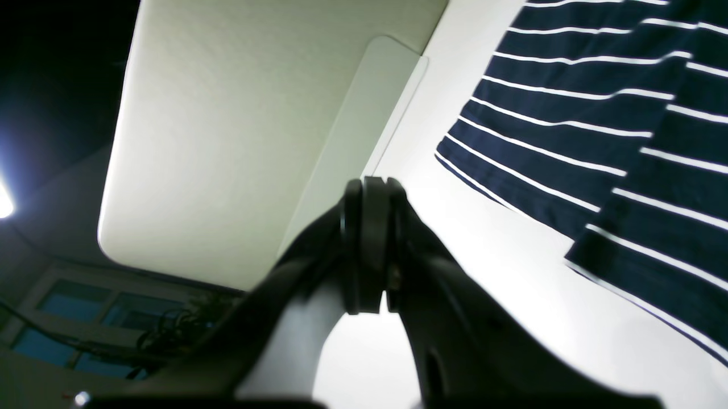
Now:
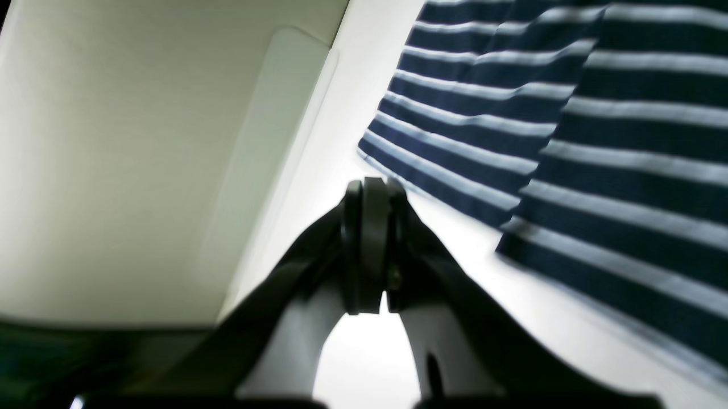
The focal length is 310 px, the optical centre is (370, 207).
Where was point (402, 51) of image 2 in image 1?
[491, 58]
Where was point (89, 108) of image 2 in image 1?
[217, 104]
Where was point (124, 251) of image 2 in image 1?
[227, 225]
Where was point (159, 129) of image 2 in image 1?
[266, 125]
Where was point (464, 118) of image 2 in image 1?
[549, 124]
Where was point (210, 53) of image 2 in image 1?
[314, 60]
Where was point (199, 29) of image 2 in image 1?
[307, 39]
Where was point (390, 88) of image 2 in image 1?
[474, 94]
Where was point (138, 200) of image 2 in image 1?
[243, 183]
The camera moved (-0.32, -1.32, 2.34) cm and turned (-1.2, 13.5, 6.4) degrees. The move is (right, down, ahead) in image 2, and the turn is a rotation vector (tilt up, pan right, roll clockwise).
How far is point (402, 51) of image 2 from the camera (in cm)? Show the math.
Match in image 1: (491, 58)
Lens distortion: small
Corrected for the turn = (491, 58) rotated by (1.2, -13.5, -6.4) degrees = (397, 50)
Parallax in x = 397 − 402 = -5 px, too small to triangulate
Depth by eye ≈ 36.8 cm
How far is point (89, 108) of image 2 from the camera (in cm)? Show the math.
Match in image 1: (217, 104)
Lens distortion: small
Corrected for the turn = (217, 104) rotated by (1.2, -13.5, -6.4) degrees = (97, 104)
Parallax in x = 97 − 89 = 8 px, too small to triangulate
Depth by eye ≈ 47.3 cm
